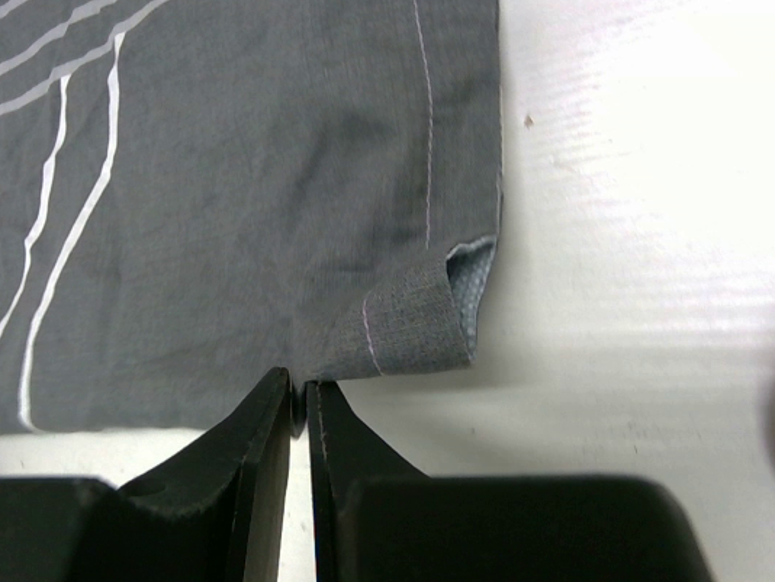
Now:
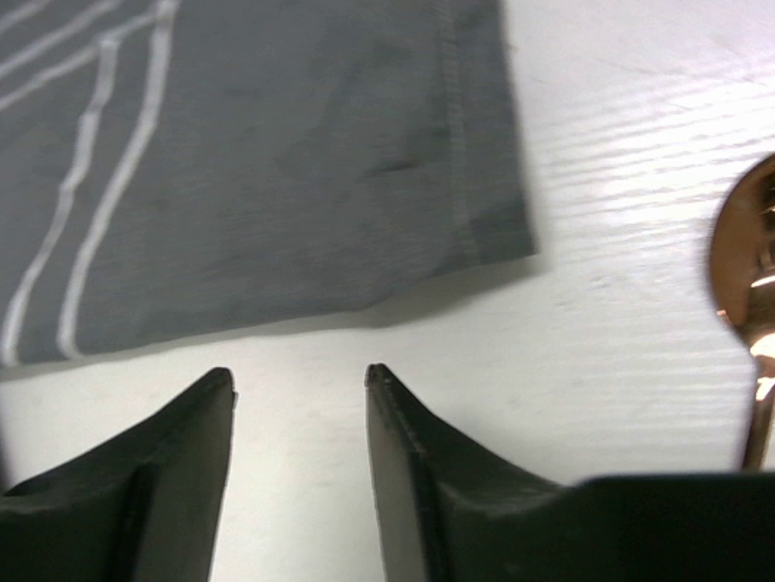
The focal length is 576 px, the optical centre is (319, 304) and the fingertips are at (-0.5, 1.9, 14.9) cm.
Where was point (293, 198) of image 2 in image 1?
[254, 285]
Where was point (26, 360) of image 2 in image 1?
out of view
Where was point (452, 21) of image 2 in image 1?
[432, 91]
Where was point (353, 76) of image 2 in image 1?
[318, 147]
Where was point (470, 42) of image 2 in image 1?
[456, 121]
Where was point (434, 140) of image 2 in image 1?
[401, 240]
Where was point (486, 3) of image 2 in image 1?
[480, 73]
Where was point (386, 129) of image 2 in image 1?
[354, 219]
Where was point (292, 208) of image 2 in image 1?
[252, 297]
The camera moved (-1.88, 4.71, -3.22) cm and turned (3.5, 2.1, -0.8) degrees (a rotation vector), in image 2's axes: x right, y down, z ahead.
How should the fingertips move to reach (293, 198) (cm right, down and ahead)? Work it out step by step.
In image 1: (254, 285)
Lens distortion: small
Without the rotation = (254, 285) rotated by (-3.5, -2.1, 0.8) degrees = (233, 319)
Disparity in y = 319 - 198 = 121 px
Pixels from centre = 319 - 304 = 15 px
Depth = (focal length × move down - pixels from centre × move ahead) / disparity = (576 × 4.71 - 15 × (-3.22)) / 121 = (2712.96 - (-48.3)) / 121 = 2761.26 / 121 = 22.8 cm
Right of the camera = (x - centre x) × depth / focal length = (293 - 319) × 22.8 / 576 = -1.0 cm
Down from the camera = (y - centre y) × depth / focal length = (198 - 304) × 22.8 / 576 = -4.2 cm
From the fingertips = (right, down, depth) - fingertips = (-1.0, -4.2, 22.8) - (-0.5, 1.9, 14.9) = (-0.5, -6.1, 7.9) cm
If I closed now, would that point be between the fingertips? no
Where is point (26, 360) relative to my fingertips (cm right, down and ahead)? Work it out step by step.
In image 1: out of view, so can't triangulate
Estimated depth ≈ 32.8 cm
Right of the camera = (x - centre x) × depth / focal length = (26 - 319) × 32.8 / 576 = -16.7 cm
Down from the camera = (y - centre y) × depth / focal length = (360 - 304) × 32.8 / 576 = 3.2 cm
From the fingertips = (right, down, depth) - fingertips = (-16.7, 3.2, 32.8) - (-0.5, 1.9, 14.9) = (-16.2, 1.3, 17.9) cm
If I closed now, would that point be between the fingertips? no
